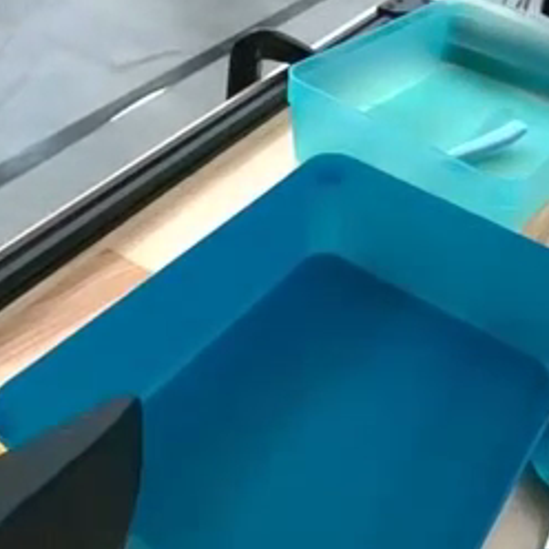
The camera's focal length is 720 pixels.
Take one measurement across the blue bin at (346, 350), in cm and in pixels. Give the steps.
Physical size: about 20.4 cm
Edges: (113, 307), (496, 515)
Apparent size = sqrt((496 - 113)^2 + (515 - 307)^2) = 436 px
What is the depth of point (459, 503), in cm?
34.1
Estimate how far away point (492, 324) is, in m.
0.419
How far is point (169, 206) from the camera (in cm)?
48.4
